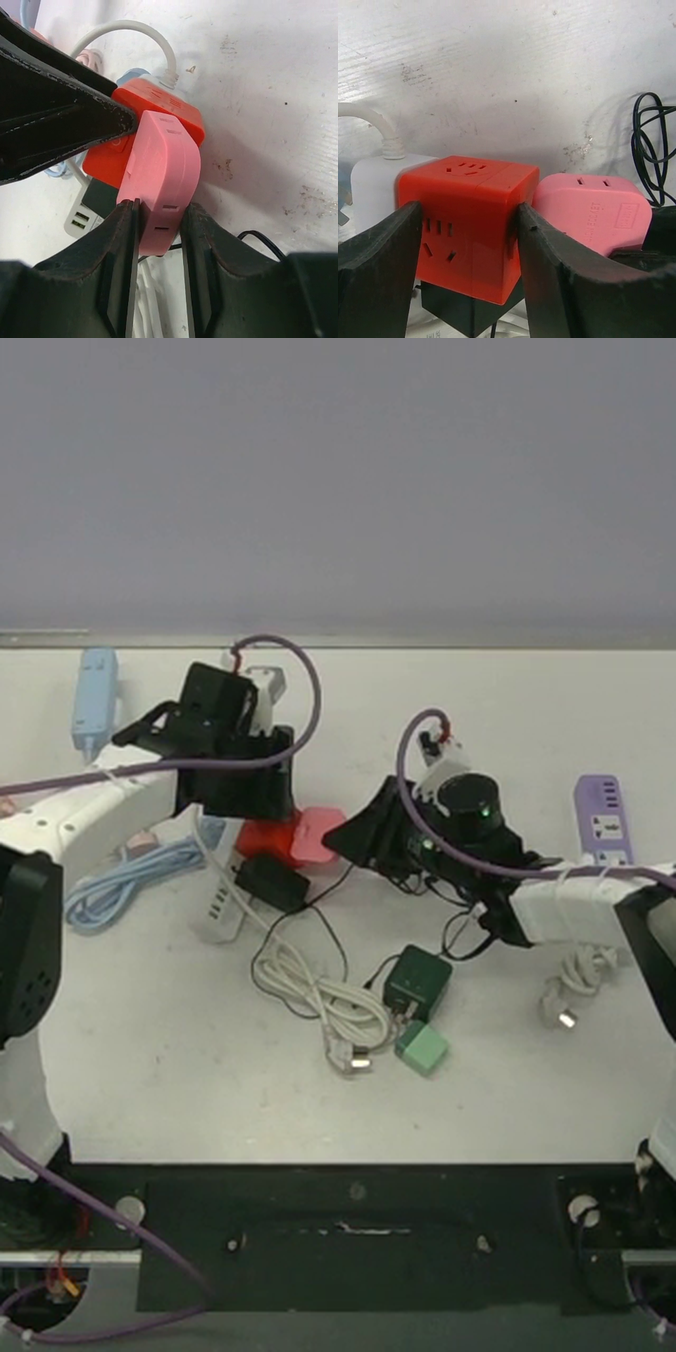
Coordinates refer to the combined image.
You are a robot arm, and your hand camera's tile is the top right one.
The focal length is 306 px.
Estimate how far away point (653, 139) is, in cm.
25.8
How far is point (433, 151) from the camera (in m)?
0.215
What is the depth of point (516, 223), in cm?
13.6
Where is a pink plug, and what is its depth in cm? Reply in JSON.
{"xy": [590, 211], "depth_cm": 14.4}
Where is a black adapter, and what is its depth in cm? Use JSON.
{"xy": [463, 317], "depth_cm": 16.8}
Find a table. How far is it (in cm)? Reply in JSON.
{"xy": [534, 70], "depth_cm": 21.8}
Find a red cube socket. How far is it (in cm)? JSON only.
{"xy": [463, 186], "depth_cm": 13.9}
